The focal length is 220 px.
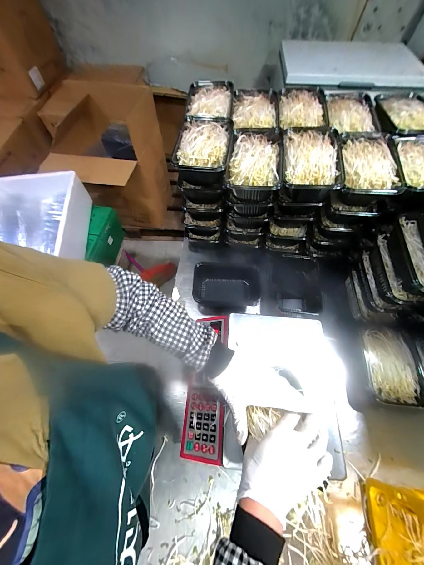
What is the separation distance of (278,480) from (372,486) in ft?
1.08

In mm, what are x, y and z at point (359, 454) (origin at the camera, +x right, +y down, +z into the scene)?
(332, 388, 500)

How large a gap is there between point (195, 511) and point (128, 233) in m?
1.66

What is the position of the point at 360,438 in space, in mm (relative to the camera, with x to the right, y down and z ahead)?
(347, 363, 518)

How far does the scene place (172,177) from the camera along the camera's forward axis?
6.169 feet

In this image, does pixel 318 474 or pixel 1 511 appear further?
pixel 318 474

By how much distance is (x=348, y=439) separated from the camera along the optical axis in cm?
51.1

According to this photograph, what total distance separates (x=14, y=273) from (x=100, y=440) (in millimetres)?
171

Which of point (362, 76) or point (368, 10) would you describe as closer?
point (362, 76)

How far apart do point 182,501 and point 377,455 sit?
1.460ft

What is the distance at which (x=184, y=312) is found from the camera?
382mm

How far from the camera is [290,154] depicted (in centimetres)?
48.6

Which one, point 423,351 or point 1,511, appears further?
point 423,351

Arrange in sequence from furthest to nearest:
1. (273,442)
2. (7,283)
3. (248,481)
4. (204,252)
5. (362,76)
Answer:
1. (362,76)
2. (204,252)
3. (273,442)
4. (248,481)
5. (7,283)

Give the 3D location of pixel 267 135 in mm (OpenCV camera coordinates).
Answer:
(126, -334, 505)

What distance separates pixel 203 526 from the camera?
43.9cm

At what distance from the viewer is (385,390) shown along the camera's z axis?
19.69 inches

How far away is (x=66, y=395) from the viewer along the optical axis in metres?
0.18

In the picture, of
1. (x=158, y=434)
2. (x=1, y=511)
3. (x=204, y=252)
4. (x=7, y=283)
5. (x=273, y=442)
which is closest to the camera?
(x=1, y=511)

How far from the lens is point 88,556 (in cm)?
17.0

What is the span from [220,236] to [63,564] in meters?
0.66

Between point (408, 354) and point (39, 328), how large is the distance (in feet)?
2.39

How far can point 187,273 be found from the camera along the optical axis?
0.71 meters
